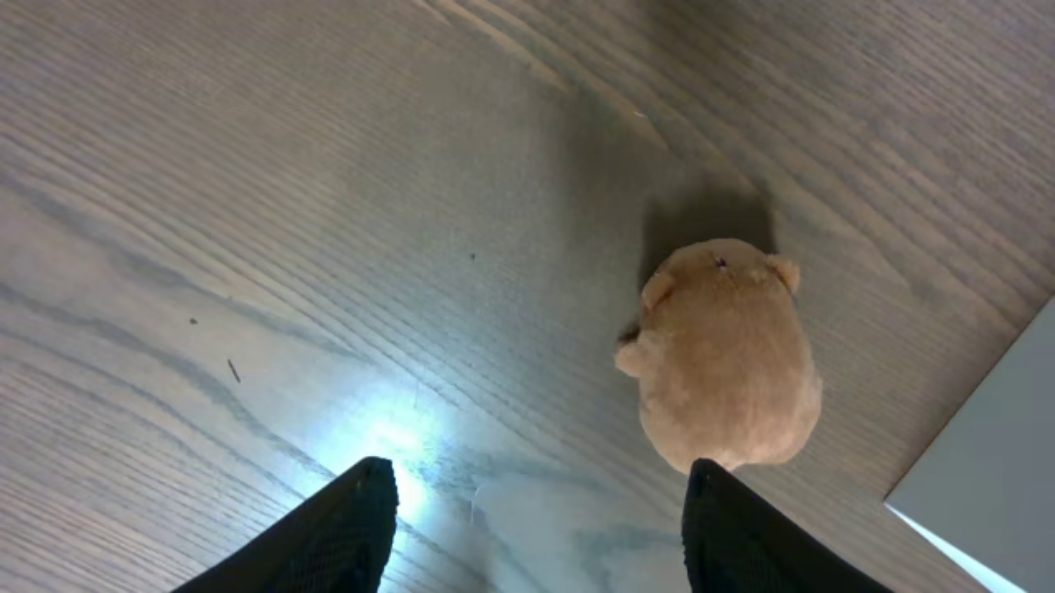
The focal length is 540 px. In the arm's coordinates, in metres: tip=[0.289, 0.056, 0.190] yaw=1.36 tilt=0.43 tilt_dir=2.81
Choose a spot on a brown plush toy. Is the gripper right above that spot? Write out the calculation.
Brown plush toy: at (716, 356)
Where the gripper would land: (509, 348)
Error right in the picture: about 0.083 m
Error up in the picture: about 0.008 m
Picture right, in the arm's axes = (cos(yaw), sin(yaw)) = (cos(1.36), sin(1.36)) = (0.209, 0.978)
Picture up, in the arm's axes = (-sin(yaw), cos(yaw)) = (-0.978, 0.209)
Move = error right * picture right + error up * picture up = 0.083 * (0.209, 0.978) + 0.008 * (-0.978, 0.209) = (0.010, 0.083) m
New position = tip + move = (0.289, 0.056) + (0.010, 0.083) = (0.299, 0.139) m
Length of the move = sqrt(0.010^2 + 0.083^2) = 0.084 m
Lined up (within 0.02 m)? 0.084 >= 0.02, so no
